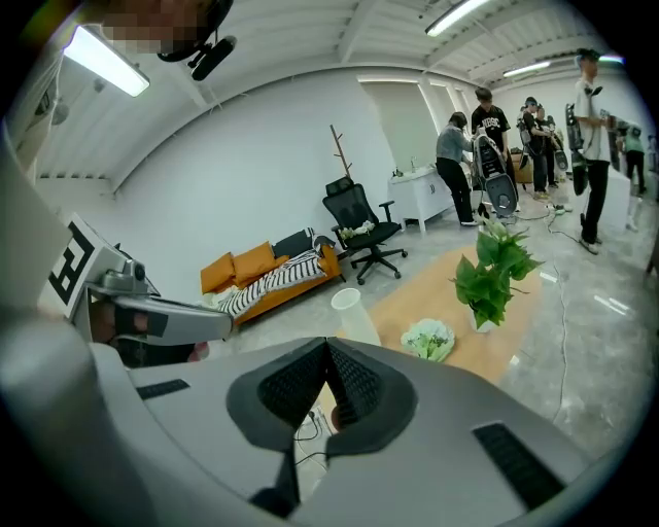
Estimate the distance between the camera and the orange sofa @ 258,270. Give it in metres. Answer in JSON.
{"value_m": 1.76}
Checking: how far is the vase @ 351,309 from my camera right now in metres? Answer in JSON.
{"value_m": 0.37}
Could you figure out which of the spot at pixel 265,192 and the spot at pixel 403,223 is farther away? Answer in JSON.
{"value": "spot at pixel 403,223"}
whats closer to the camera the spot at pixel 263,240 or the spot at pixel 297,284
Answer in JSON.
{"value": "spot at pixel 297,284"}
What's the distance from my viewpoint to the spot at pixel 258,209 in metres? Answer in JSON.
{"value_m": 1.84}
